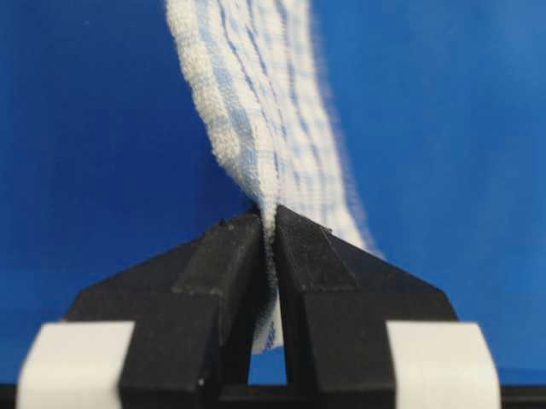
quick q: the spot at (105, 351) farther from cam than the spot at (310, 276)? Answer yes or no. No.
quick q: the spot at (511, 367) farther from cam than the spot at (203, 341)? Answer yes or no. Yes.
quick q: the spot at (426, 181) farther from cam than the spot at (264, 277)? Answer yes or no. Yes.
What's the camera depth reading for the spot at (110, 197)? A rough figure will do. 25 centimetres.
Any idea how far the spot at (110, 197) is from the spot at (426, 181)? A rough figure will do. 15 centimetres.
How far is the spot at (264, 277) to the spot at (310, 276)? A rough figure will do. 4 centimetres.
